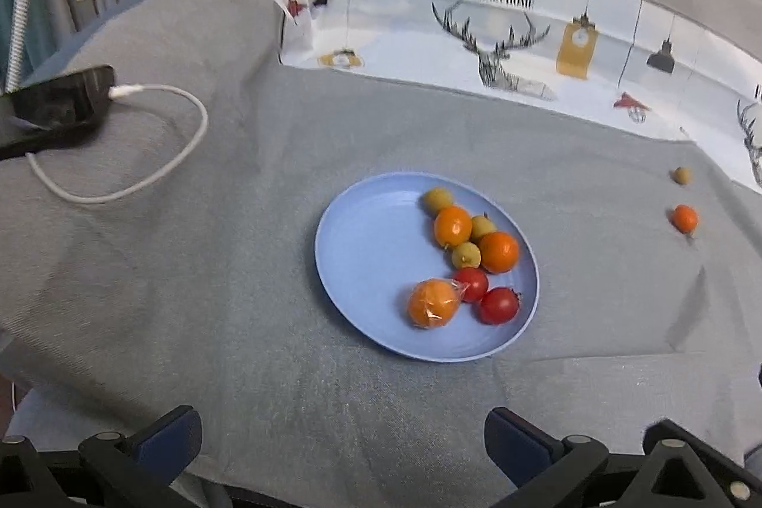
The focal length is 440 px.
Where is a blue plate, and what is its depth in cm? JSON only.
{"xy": [371, 266], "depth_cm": 37.0}
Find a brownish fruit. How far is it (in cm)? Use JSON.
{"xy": [683, 176], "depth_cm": 47.6}
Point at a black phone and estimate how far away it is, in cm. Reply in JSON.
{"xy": [19, 119], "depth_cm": 21.2}
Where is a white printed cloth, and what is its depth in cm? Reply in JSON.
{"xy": [505, 48], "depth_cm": 58.7}
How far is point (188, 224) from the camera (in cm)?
31.0
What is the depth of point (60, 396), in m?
0.219
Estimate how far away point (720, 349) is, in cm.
34.3
